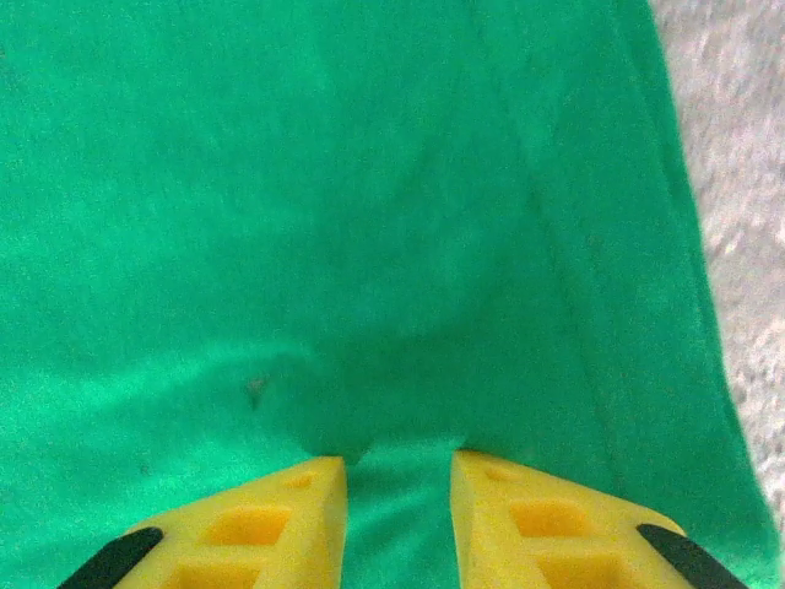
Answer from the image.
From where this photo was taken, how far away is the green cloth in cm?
9.0

